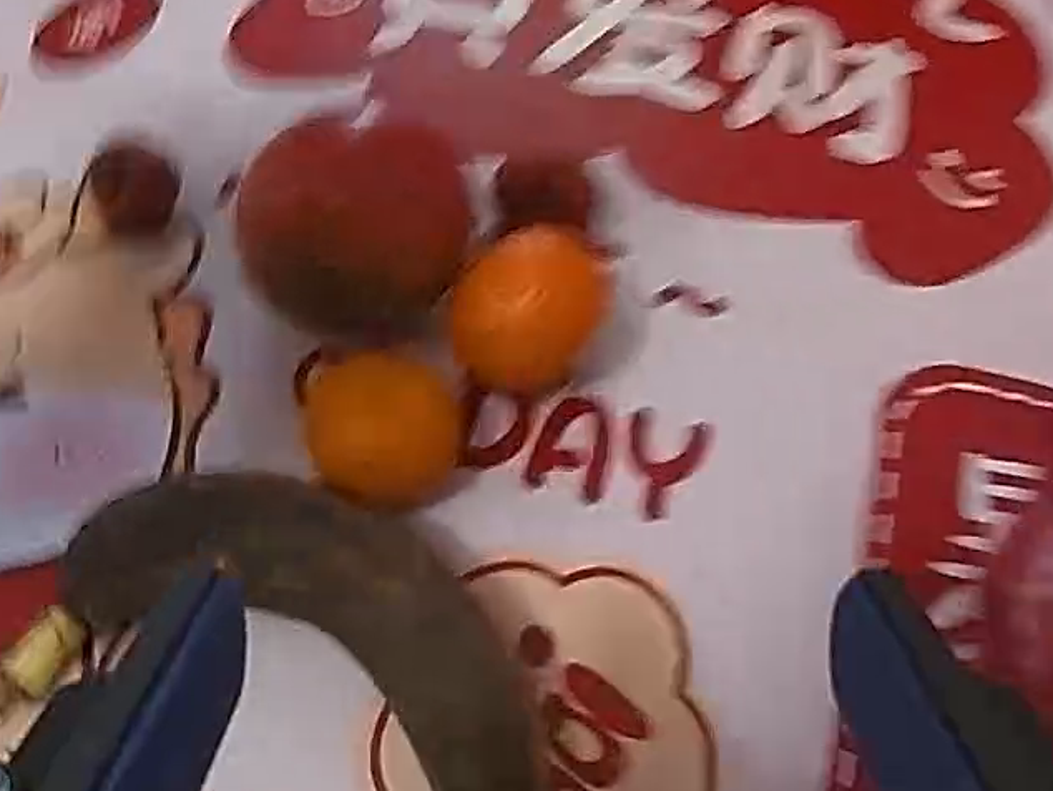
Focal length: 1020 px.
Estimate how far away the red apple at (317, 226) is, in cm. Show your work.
True size ≈ 6.3 cm
Endpoints: (233, 215), (470, 246)
Size in pixels = sqrt((470 - 233)^2 + (246 - 215)^2) = 239 px
Distance from the camera = focal length * true size / size in pixels = 1020 * 6.3 / 239 = 26.9 cm
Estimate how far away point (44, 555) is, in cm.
24.6
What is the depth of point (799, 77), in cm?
36.3
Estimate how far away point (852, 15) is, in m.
0.388
